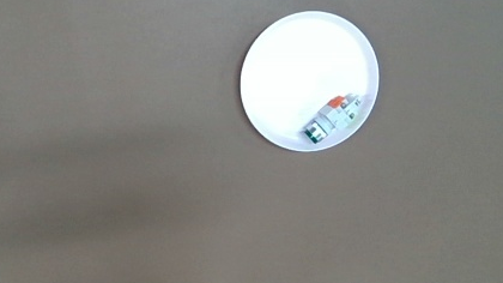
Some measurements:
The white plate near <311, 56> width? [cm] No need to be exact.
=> Somewhere near 18 centimetres.
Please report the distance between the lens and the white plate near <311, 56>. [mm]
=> The white plate near <311, 56> sits about 617 millimetres away.
